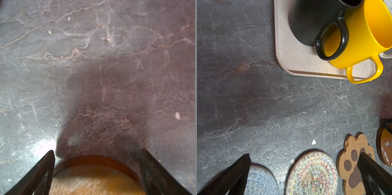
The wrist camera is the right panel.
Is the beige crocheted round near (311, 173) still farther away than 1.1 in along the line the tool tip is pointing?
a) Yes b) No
a)
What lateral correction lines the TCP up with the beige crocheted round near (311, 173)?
0.5 in right
